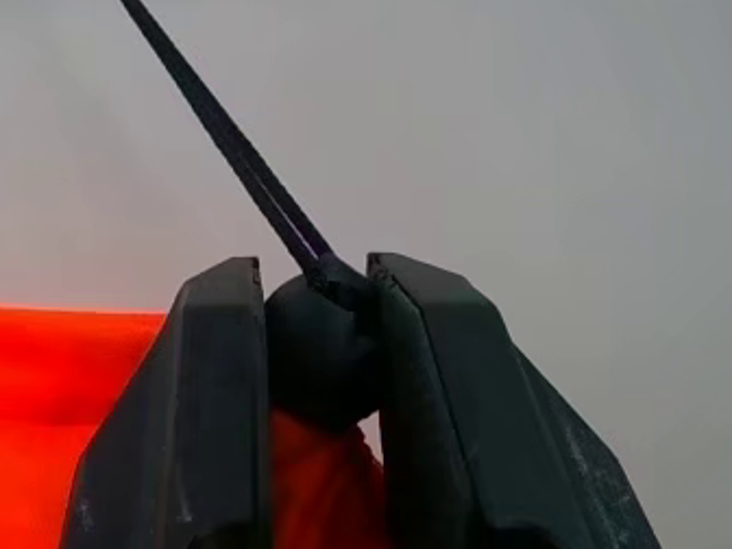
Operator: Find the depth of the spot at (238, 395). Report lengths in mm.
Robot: 69
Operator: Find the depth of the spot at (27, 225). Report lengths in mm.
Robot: 149
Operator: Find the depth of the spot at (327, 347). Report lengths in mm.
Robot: 88
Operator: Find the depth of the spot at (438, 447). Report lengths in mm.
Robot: 70
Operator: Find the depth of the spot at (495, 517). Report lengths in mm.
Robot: 64
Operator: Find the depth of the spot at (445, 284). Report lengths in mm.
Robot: 87
